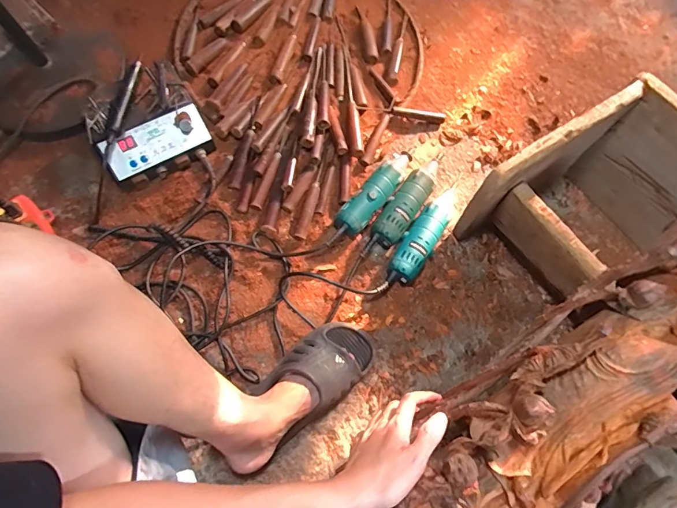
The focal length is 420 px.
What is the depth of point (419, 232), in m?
0.70
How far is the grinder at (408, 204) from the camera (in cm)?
75.0
